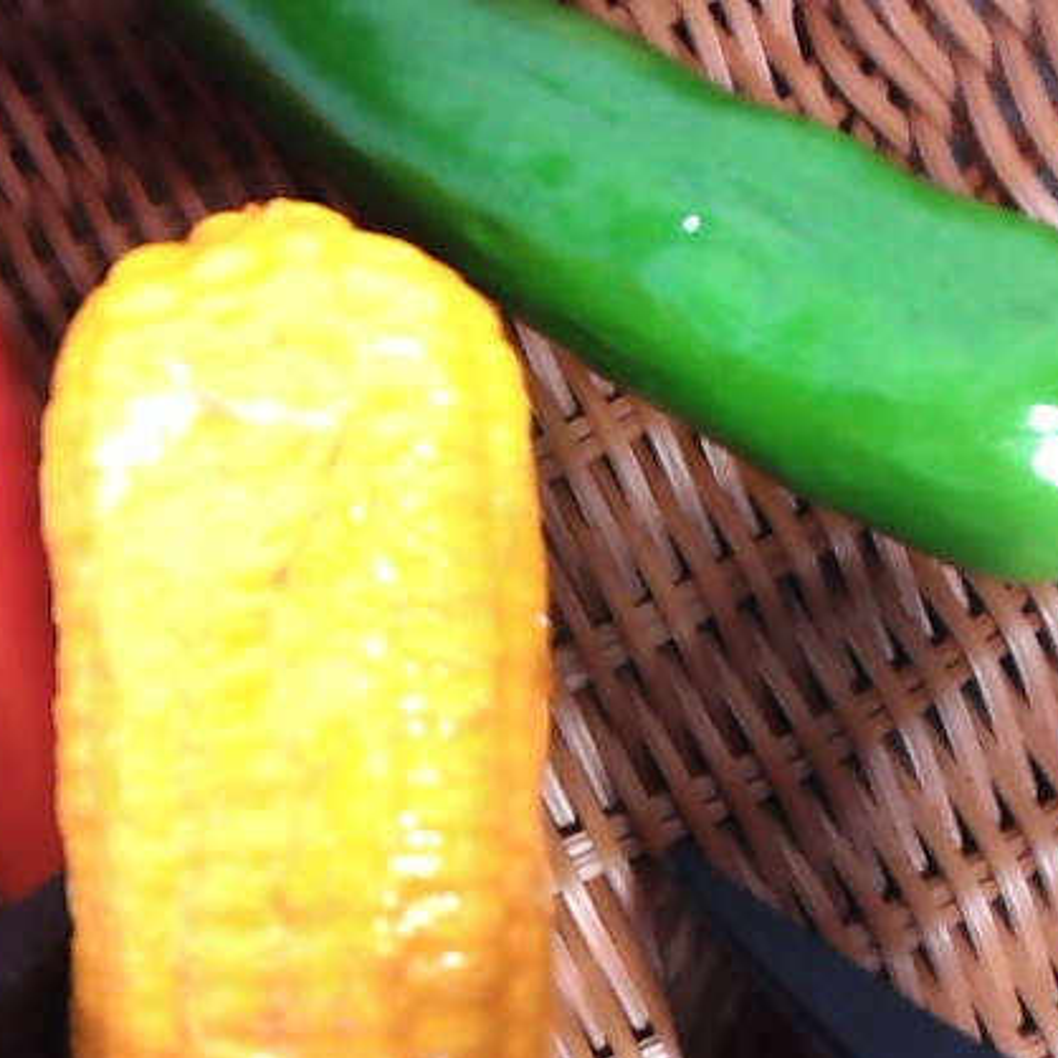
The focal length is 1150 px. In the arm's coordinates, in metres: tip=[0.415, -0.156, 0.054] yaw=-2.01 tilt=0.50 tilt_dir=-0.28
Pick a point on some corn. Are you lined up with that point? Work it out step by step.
Corn: at (302, 735)
Spot straight below the gripper: (395, 885)
Offset right in the image ≈ -0.005 m
Offset up in the image ≈ 0.015 m
Image right, in the arm's axes = (cos(yaw), sin(yaw)) = (cos(-2.01), sin(-2.01)) = (-0.425, -0.905)
Image up, in the arm's axes = (-sin(yaw), cos(yaw)) = (0.905, -0.425)
Move = offset right × image right + offset up × image up = -0.005 × (-0.425, -0.905) + 0.015 × (0.905, -0.425) = (0.016, -0.002) m
Goal = tip + move = (0.415, -0.156) + (0.016, -0.002) = (0.431, -0.158) m
Distance to move = √(0.016² + (-0.002)²) = 0.016 m
Lined up (within 0.02 m)? 0.016 < 0.02, so yes
